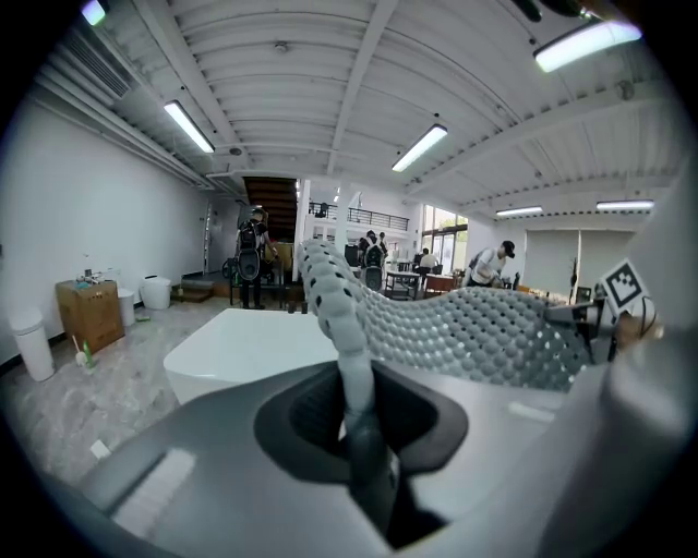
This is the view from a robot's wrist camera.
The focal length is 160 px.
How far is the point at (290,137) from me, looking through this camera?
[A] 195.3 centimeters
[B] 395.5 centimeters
A

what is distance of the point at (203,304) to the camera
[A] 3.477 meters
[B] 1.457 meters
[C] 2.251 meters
C

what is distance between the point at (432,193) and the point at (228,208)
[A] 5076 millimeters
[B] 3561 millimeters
A

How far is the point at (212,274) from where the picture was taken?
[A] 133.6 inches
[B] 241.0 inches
A

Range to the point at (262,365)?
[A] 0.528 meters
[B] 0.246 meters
A

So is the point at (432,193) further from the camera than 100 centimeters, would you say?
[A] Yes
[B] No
A

